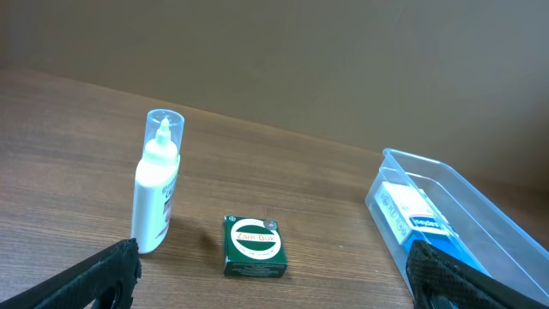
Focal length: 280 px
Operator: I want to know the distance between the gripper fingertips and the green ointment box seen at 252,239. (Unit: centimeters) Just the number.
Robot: 20.8
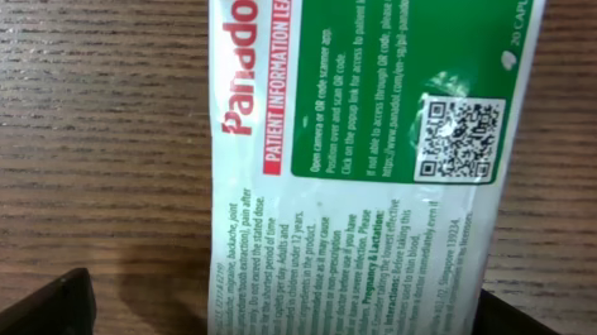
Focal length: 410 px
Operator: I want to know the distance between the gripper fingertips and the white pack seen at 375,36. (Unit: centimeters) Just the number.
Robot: 6.3
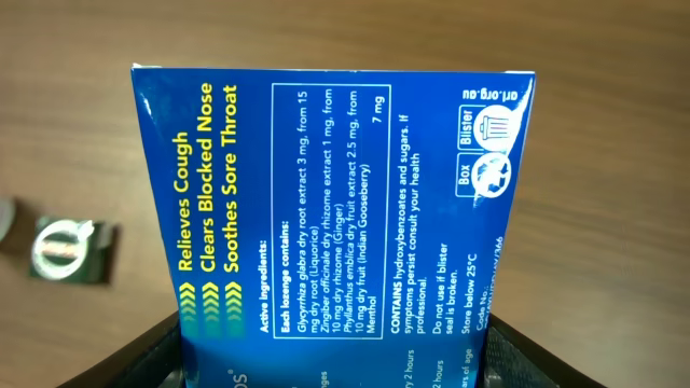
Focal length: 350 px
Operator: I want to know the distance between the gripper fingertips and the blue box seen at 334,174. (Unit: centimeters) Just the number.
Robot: 4.2
